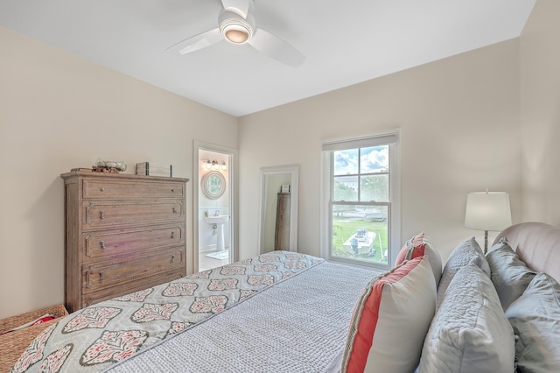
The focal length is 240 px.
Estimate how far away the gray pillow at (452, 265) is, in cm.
121.6
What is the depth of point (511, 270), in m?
1.02
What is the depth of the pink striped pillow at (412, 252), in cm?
133.8
